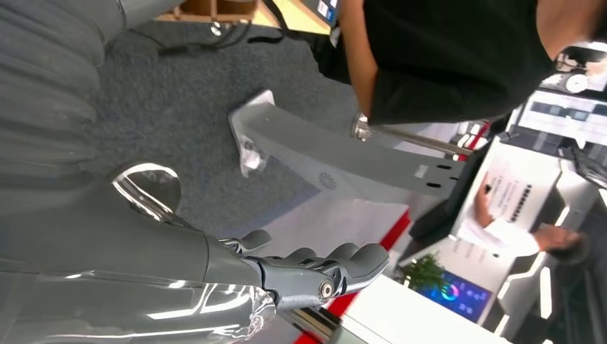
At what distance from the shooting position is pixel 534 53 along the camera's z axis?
549 millimetres

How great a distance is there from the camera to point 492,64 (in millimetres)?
551

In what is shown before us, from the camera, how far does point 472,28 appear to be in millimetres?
553

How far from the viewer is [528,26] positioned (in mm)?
538

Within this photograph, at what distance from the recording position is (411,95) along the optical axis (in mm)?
588
